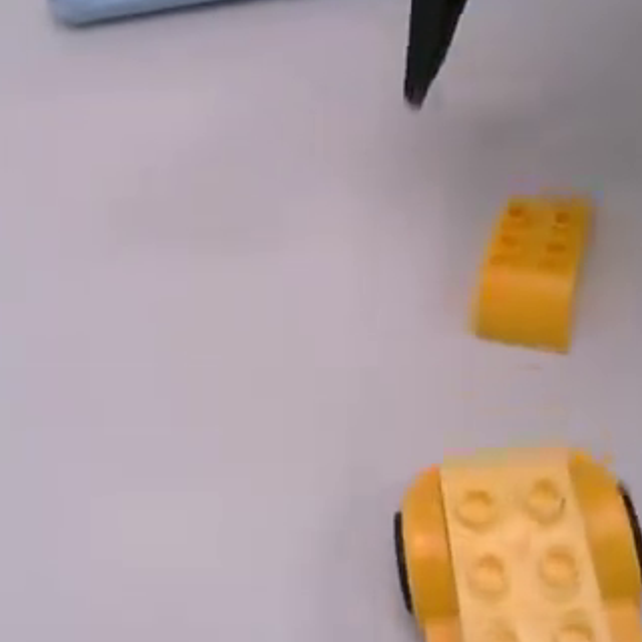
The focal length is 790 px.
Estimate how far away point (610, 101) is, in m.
0.347
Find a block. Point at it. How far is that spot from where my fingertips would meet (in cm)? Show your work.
Where the fingertips would meet: pixel (336, 530), depth ~ 9.5 cm
Block: pixel (534, 277), depth ~ 26.0 cm
Ahead = object depth - fingertip depth = 26.0 - 9.5 = 16.5 cm
Right of the fingertips ~ 6.7 cm
Down from the fingertips ~ -2.4 cm
Straight-line distance = sqrt(ahead**2 + right**2 + down**2) = sqrt(16.5**2 + 6.7**2 + (-2.4)**2) = 18.0 cm
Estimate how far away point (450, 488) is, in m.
0.197
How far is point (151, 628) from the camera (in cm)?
22.6
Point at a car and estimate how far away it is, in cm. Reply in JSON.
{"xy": [530, 590], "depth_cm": 17.6}
